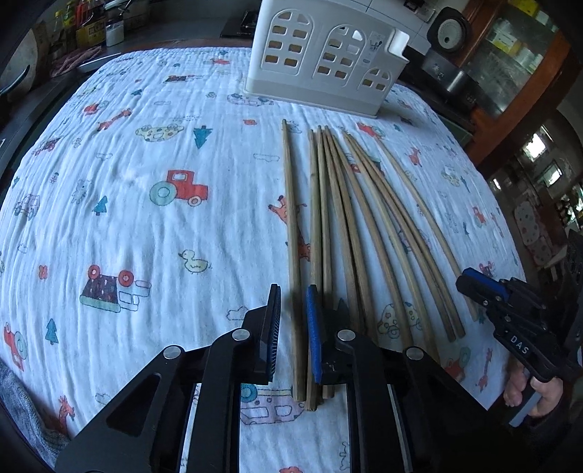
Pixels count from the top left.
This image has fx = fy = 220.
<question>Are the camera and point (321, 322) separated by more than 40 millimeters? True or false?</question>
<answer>True.</answer>
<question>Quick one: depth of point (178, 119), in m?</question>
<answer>Depth: 0.183 meters.</answer>
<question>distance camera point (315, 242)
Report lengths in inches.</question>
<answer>Roughly 6.0 inches.</answer>
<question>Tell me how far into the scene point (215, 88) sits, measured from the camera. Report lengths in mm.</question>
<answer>It's roughly 225 millimeters from the lens.</answer>
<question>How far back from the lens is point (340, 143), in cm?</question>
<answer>The depth is 22.0 centimeters.</answer>
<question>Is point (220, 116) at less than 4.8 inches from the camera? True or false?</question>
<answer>False.</answer>
